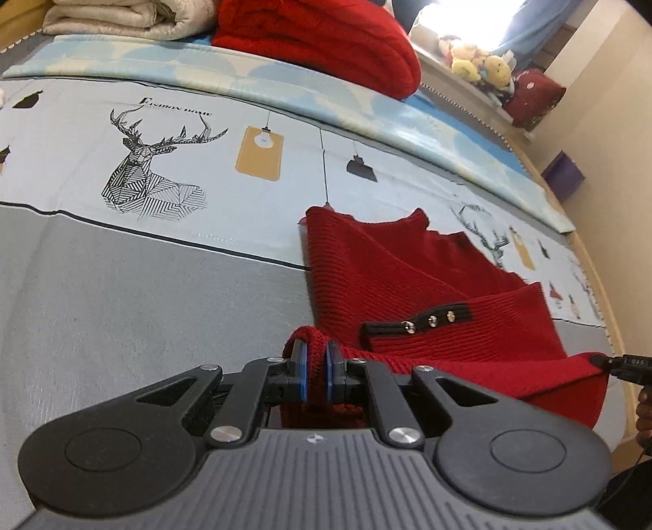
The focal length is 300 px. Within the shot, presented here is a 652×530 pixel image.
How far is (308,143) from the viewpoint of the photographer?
46.6cm

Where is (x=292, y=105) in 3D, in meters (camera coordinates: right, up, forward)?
(-0.050, 0.314, 0.506)

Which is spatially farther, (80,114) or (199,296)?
(80,114)

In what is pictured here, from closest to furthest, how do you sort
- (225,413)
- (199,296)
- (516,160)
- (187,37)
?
(225,413)
(199,296)
(187,37)
(516,160)

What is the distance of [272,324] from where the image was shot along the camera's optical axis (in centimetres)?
27.3

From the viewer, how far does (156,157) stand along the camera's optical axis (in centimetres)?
32.4

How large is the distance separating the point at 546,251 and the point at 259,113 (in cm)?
82.7

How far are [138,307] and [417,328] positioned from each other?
0.869 ft

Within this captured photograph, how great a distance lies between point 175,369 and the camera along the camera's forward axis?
0.21 m

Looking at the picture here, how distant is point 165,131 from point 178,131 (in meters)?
0.02

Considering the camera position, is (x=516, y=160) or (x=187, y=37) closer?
(x=187, y=37)

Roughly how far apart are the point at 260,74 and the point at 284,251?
0.48 meters

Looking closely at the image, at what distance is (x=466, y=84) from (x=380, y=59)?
0.78 meters

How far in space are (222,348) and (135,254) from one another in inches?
4.82

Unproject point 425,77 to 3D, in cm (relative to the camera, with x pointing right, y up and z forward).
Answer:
(47.5, 87.6, 109.4)

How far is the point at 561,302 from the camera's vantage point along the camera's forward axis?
1.916ft

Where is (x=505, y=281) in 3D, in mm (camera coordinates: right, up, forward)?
(323, -14, 459)

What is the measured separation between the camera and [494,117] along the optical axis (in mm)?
1226

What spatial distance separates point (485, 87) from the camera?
1.17 metres

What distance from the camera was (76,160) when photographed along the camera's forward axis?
0.27m

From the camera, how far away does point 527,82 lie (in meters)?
1.11

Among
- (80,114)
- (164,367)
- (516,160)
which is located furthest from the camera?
(516,160)

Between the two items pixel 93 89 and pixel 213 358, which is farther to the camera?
pixel 93 89
